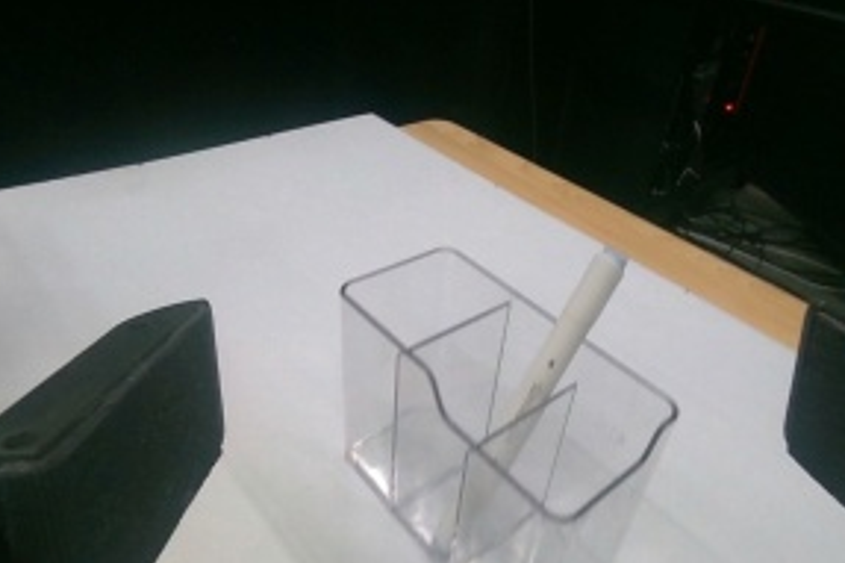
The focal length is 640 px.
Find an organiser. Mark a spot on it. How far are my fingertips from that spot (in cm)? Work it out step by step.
Where the fingertips would meet: at (486, 323), depth: about 11.2 cm
Organiser: at (516, 511), depth: about 20.8 cm
Forward = object depth - fingertip depth = 20.8 - 11.2 = 9.6 cm
Right of the fingertips: about 1.8 cm
Down from the fingertips: about 6.7 cm
Distance = sqrt(forward^2 + right^2 + down^2) = sqrt(9.6^2 + 1.8^2 + 6.7^2) = 11.8 cm
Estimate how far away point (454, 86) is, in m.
1.380
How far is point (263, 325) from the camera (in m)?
0.399
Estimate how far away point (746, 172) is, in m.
1.998
